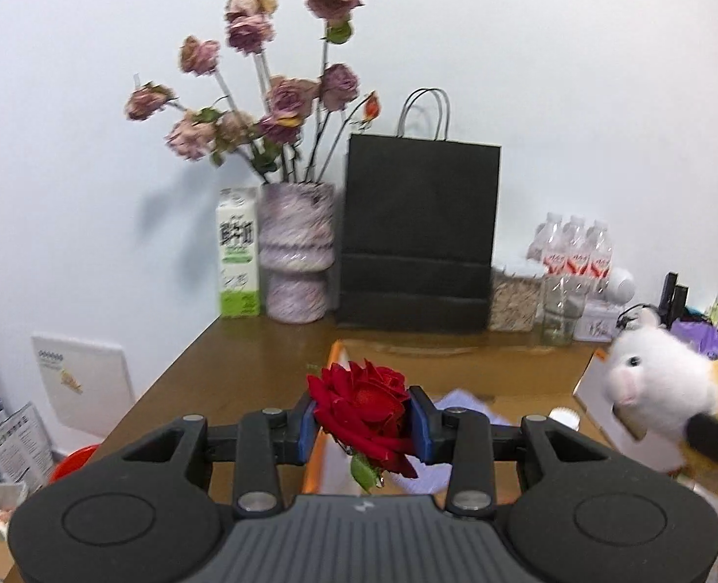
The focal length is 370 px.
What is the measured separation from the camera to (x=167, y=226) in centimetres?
72.4

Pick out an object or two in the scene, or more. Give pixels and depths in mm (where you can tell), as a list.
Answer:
- orange-edged box (313, 465)
- black paper bag (418, 237): 601 mm
- milk carton (239, 252): 631 mm
- brown desk (251, 364): 492 mm
- patterned vase (295, 252): 600 mm

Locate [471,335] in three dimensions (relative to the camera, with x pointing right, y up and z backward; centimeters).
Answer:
(19.9, -7.7, -62.8)

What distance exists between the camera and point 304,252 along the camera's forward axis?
1.974 feet

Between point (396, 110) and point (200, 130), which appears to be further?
point (396, 110)

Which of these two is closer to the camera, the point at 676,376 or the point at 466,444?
the point at 466,444

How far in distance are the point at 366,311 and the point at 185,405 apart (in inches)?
13.61

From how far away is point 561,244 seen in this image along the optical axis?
667 millimetres

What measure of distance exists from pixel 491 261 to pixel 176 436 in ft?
1.933

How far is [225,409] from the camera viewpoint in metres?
0.385

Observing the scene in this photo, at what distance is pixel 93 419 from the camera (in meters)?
0.883

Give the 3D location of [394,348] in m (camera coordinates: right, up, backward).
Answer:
(0.040, -0.065, -0.411)

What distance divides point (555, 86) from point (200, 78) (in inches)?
29.49

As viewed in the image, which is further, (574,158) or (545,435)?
(574,158)

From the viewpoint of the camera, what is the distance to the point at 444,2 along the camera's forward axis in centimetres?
56.5

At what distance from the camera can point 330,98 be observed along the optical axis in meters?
0.482

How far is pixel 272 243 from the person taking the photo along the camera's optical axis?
0.604 m

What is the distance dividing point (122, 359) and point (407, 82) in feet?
3.121
